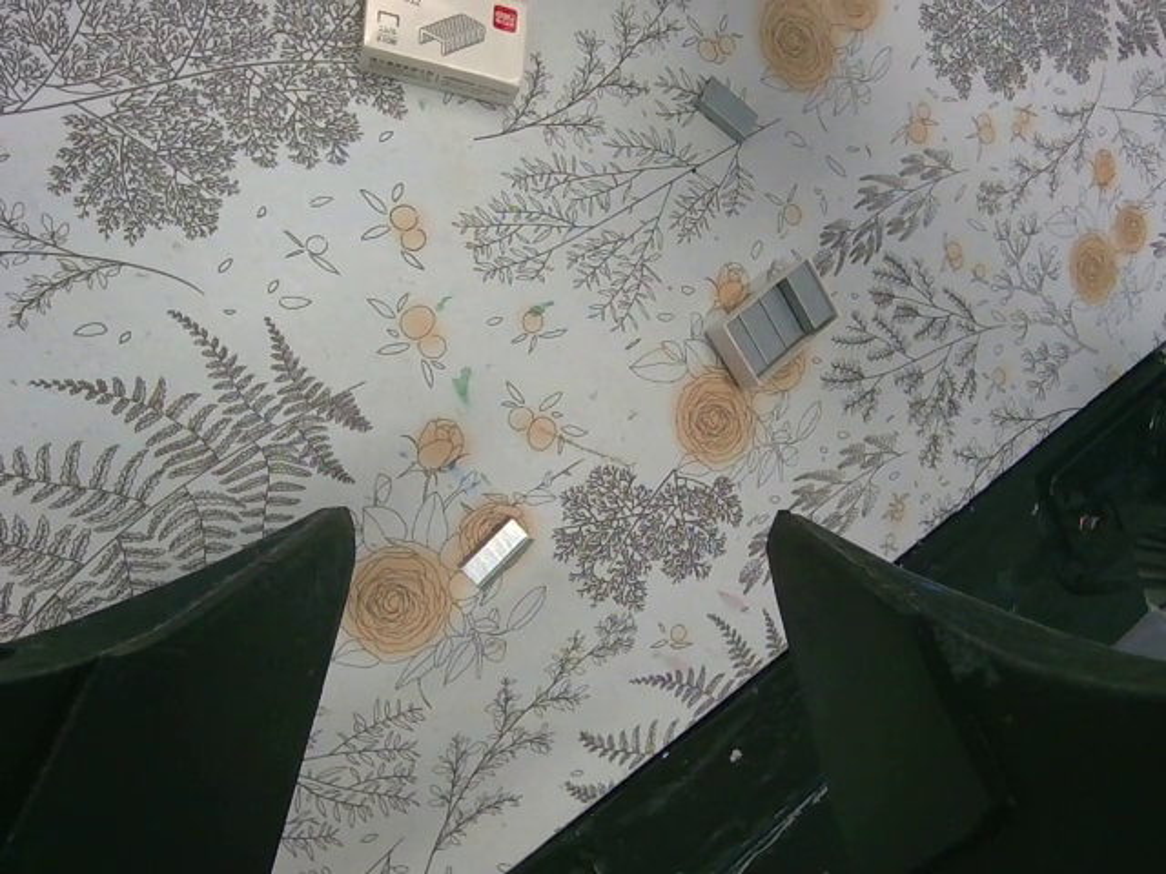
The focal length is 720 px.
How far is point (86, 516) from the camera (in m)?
0.216
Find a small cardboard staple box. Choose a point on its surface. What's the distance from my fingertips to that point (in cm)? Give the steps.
Where the fingertips would meet: at (562, 530), depth ~ 14.9 cm
Small cardboard staple box: at (463, 46), depth ~ 24.1 cm
Forward = object depth - fingertip depth = 24.1 - 14.9 = 9.2 cm
Right of the fingertips ~ -3.4 cm
Down from the fingertips ~ -15.3 cm
Distance = sqrt(forward**2 + right**2 + down**2) = sqrt(9.2**2 + (-3.4)**2 + (-15.3)**2) = 18.2 cm
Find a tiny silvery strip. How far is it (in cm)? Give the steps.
Position in the image: (507, 545)
Edges: (471, 580), (522, 528)
Size in pixels = sqrt((522 - 471)**2 + (580 - 528)**2) = 73 px
Physical size ~ 2.6 cm
Distance = focal length * physical size / size in pixels = 720 * 2.6 / 73 = 25.6 cm
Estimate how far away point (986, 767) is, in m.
0.074
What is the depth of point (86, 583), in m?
0.216
